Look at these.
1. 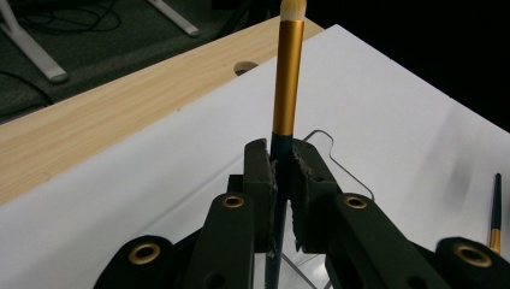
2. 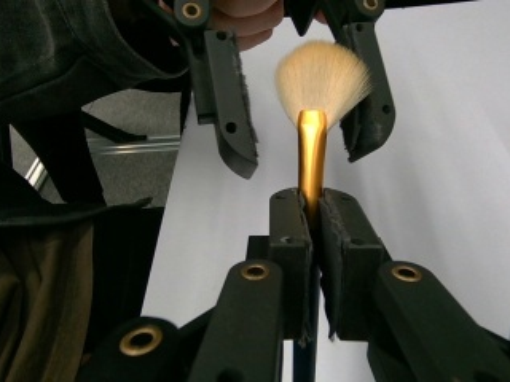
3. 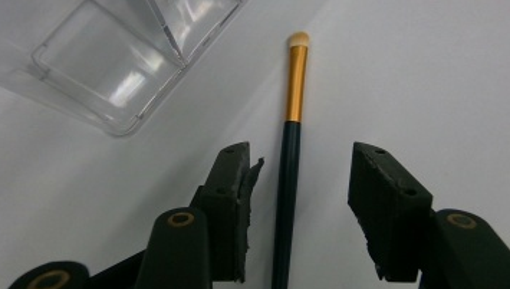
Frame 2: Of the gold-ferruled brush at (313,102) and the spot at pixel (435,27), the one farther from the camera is the spot at pixel (435,27).
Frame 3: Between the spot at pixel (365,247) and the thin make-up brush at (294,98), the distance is 2.8 in.
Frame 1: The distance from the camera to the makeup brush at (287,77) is 3.5 in.
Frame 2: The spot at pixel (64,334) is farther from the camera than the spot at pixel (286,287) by 9.5 in.
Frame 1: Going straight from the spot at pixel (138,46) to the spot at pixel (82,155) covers 51.1 in.
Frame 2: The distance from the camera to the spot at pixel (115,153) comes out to 49.7 in.
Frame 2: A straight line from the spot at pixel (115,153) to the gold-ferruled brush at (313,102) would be 50.5 in long.
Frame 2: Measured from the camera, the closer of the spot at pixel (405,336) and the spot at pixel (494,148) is the spot at pixel (405,336).
